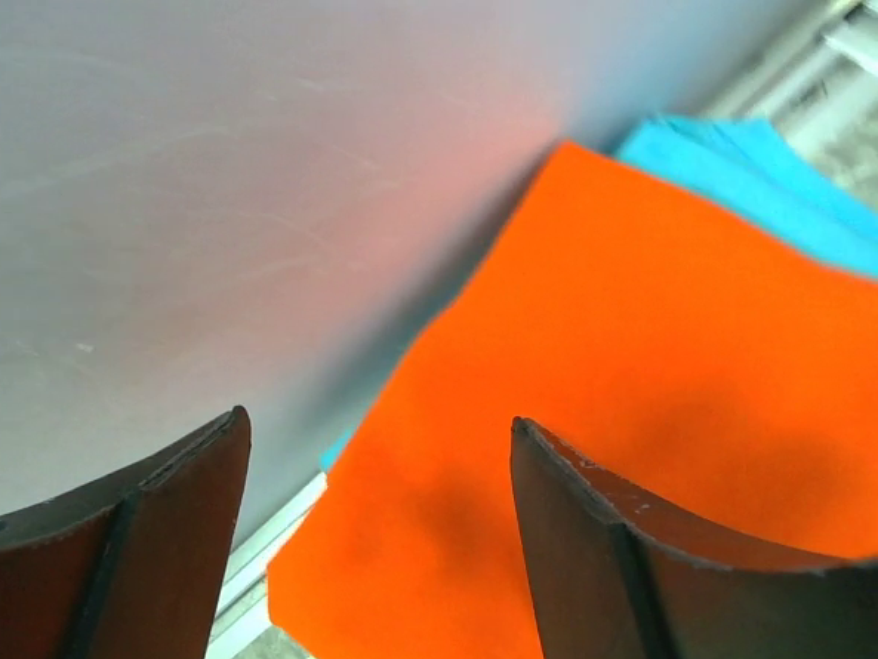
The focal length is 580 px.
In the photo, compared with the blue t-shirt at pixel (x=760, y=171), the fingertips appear lower.
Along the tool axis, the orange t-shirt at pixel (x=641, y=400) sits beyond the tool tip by 2.2 centimeters.
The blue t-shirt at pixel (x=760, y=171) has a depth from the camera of 20.9 centimeters.
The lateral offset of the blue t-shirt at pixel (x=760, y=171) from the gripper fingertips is 13.5 centimeters to the right.
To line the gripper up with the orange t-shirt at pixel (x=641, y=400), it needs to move 7.9 centimeters to the right.
